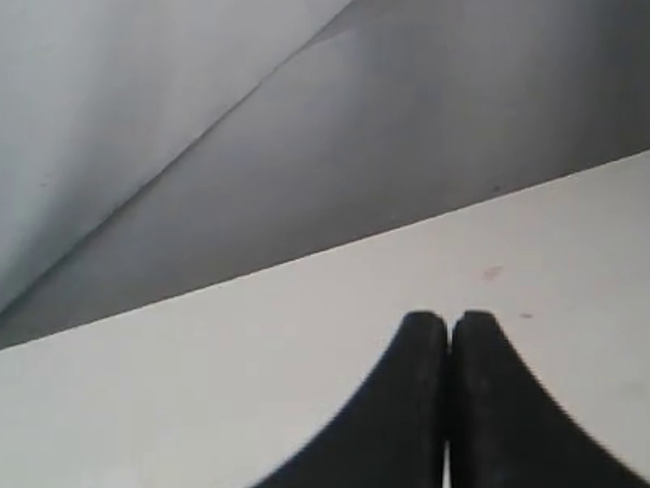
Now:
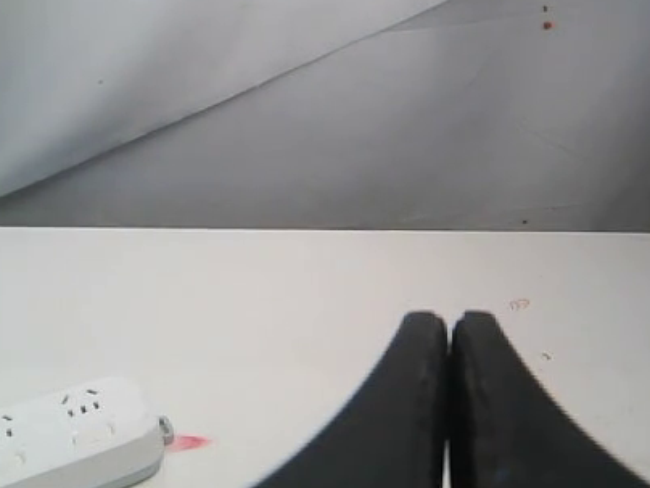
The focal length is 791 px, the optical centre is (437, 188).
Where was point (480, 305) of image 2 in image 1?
[462, 288]
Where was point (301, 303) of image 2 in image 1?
[288, 339]
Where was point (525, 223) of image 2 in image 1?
[499, 192]
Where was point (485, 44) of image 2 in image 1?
[402, 30]
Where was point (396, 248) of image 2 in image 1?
[372, 257]
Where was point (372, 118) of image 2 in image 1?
[318, 136]
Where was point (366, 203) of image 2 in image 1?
[340, 221]
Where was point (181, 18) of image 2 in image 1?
[100, 96]
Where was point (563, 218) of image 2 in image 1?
[534, 176]
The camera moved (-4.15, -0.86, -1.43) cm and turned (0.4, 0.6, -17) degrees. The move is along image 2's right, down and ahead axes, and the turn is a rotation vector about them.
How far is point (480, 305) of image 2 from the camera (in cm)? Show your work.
Match in image 1: (462, 288)
Lens distortion: small
With the camera's turn undone = (462, 288) rotated by (-0.4, -0.6, 17) degrees = (423, 295)
Parallax in x = 423 − 480 = -57 px
Pixels from centre = 423 − 437 = -14 px
Depth = (focal length × move right − pixels from centre × move ahead) ÷ parallax = (791 × (-4.15) − (-14) × (-1.43)) ÷ (-57) = (-3282.65 − 20.02) ÷ (-57) = -3302.67 ÷ (-57) = 57.9 cm
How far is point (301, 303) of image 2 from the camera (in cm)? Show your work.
Match in image 1: (288, 339)
Lens distortion: small
With the camera's turn undone = (288, 339) rotated by (-0.4, -0.6, 17) degrees = (241, 293)
Parallax in x = 241 − 301 = -60 px
Pixels from centre = 241 − 437 = -196 px
Depth = (focal length × move right − pixels from centre × move ahead) ÷ parallax = (791 × (-4.15) − (-196) × (-1.43)) ÷ (-60) = (-3282.65 − 280.28) ÷ (-60) = -3562.93 ÷ (-60) = 59.4 cm
